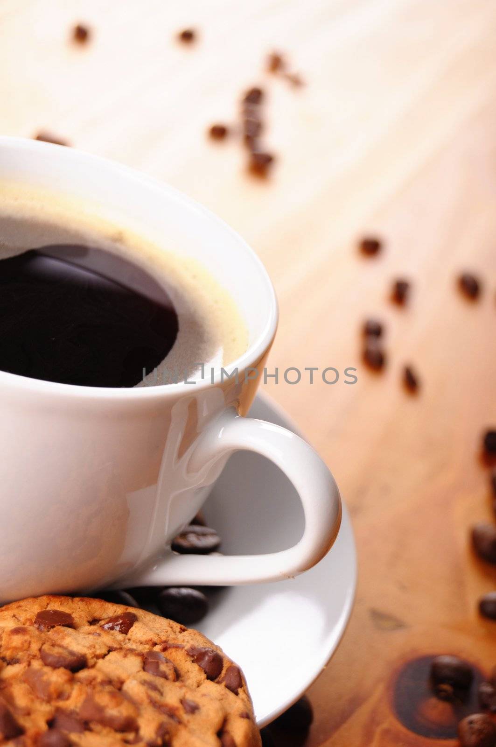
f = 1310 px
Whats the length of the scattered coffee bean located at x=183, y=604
I'd say 1.2 cm.
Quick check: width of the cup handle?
Somewhere near 3.6 cm.
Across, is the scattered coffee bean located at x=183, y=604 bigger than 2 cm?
Nope.
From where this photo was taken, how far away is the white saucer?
It's 31.1 cm away.
